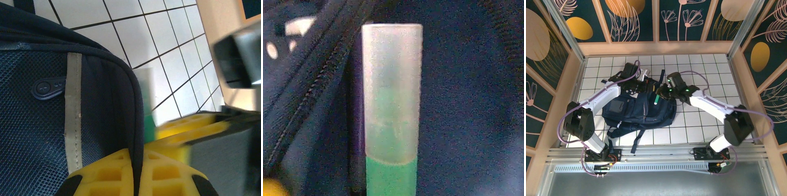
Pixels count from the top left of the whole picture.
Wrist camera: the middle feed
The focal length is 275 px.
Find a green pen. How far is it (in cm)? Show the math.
Pixel: (390, 187)
Endpoints: (366, 154), (417, 154)
Apparent size = 417 - 366 = 51 px
Actual size ≈ 1.6 cm
Depth = focal length * actual size / apparent size = 275 * 1.6 / 51 = 8.6 cm
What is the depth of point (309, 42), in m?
0.09
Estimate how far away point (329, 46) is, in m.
0.09
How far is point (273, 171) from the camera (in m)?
0.09
